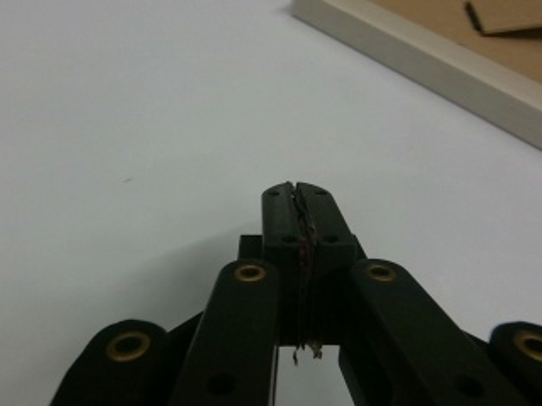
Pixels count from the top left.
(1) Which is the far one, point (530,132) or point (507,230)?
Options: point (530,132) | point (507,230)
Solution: point (530,132)
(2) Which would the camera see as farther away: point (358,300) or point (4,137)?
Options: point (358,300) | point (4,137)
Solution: point (4,137)
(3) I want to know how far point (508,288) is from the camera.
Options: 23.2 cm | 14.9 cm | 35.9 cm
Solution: 14.9 cm
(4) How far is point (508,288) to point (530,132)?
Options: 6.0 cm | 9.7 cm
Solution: 9.7 cm
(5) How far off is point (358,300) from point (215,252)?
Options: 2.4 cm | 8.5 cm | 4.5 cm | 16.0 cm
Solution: 8.5 cm
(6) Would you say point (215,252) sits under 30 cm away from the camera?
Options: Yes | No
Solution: Yes
